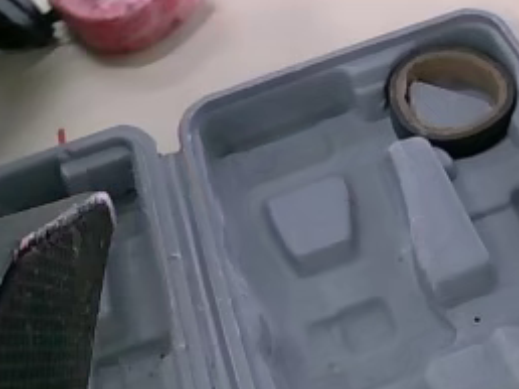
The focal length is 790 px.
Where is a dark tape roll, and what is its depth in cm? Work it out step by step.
Position in the image: (443, 65)
Opposite edges: (387, 102), (513, 102)
Size in the image = 513 - 387 = 126 px
Actual size: about 4.2 cm
Distance = focal length * actual size / size in the image = 790 * 4.2 / 126 = 26.3 cm
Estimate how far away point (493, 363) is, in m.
0.204
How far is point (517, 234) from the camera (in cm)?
23.2
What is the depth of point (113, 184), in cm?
26.8
